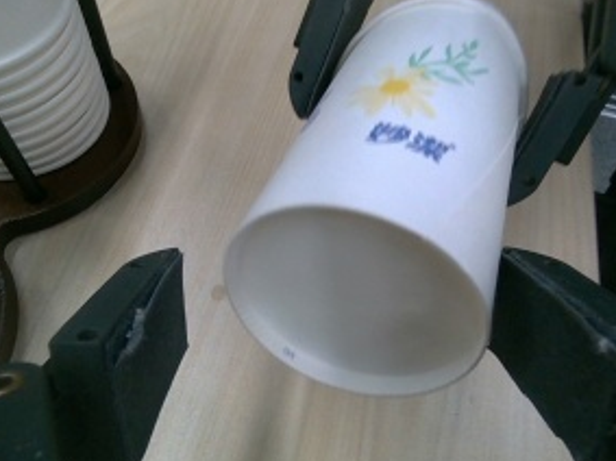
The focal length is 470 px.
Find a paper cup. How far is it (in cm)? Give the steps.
Position in the image: (362, 262)
Edge pixels: (277, 172), (503, 209)
Span in pixels = √((503 - 277)² + (209 - 172)²) = 229 px
Real span ≈ 4.6 cm
Distance from the camera = focal length · real span / span in pixels = 470 · 4.6 / 229 = 9.4 cm
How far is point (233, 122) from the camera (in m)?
0.223
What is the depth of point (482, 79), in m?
0.105
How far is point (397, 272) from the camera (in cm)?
8.7
